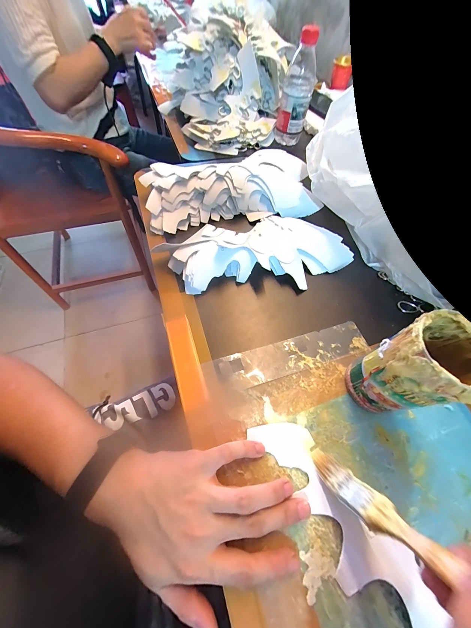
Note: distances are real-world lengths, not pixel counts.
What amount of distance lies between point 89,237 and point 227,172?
1292mm

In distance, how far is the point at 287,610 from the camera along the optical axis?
0.185 m

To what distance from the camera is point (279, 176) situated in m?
0.427

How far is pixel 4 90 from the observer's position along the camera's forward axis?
73.6cm

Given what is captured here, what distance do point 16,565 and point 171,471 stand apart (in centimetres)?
15.6

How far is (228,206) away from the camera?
1.343ft

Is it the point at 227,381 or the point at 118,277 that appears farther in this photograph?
the point at 118,277

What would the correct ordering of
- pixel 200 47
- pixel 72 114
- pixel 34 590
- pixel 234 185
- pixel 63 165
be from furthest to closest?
pixel 63 165, pixel 72 114, pixel 200 47, pixel 234 185, pixel 34 590

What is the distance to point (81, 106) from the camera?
2.224 ft

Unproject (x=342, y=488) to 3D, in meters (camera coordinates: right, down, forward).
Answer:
(0.095, 0.154, 0.208)

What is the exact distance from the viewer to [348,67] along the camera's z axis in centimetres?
71.9

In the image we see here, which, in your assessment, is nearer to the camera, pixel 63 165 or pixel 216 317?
pixel 216 317

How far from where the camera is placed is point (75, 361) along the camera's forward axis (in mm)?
1026

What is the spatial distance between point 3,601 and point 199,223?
1.512ft

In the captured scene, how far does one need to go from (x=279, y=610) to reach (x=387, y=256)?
15.88 inches

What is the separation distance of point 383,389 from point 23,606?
1.207 ft

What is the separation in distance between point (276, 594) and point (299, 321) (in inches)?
10.16

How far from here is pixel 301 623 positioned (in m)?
0.182

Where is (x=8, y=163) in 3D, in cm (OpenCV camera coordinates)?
(-75.2, -49.8, 77.8)

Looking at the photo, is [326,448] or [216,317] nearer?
[326,448]

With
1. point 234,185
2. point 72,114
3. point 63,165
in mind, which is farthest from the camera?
point 63,165

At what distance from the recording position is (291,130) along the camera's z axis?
0.533 m

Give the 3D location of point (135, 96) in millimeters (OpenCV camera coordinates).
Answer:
(-847, -1845, 2000)
